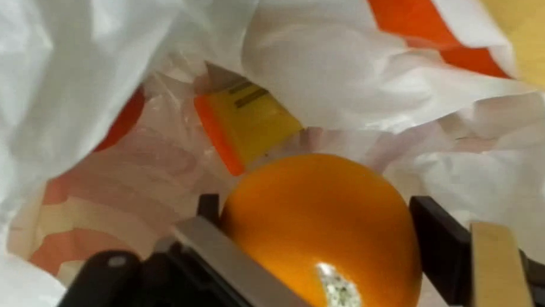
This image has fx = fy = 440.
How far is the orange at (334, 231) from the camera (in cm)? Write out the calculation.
Real size ≈ 6.3 cm
Opposite edges: (257, 169), (417, 298)
Size in pixels = √((417 - 257)² + (298 - 169)²) = 206 px
Depth = focal length × real size / size in pixels = 440 × 6.3 / 206 = 13.5 cm
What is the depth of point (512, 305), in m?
0.089
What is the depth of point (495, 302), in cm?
9.0
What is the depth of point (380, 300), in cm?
12.7
